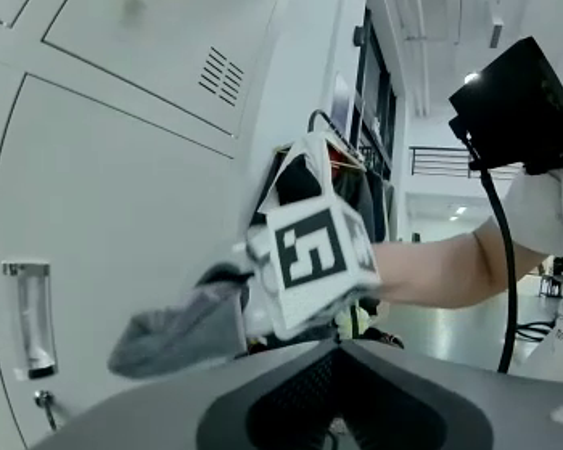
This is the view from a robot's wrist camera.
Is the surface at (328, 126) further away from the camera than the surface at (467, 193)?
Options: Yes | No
No
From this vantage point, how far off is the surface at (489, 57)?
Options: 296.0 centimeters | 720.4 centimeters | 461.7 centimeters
296.0 centimeters
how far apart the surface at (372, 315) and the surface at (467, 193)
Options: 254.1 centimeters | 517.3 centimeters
517.3 centimeters
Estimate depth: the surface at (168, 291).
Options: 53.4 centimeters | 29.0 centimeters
29.0 centimeters
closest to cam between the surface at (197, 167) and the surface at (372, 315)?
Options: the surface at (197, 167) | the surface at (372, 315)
the surface at (197, 167)
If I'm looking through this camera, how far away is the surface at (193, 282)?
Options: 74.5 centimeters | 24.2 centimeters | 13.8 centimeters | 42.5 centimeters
24.2 centimeters
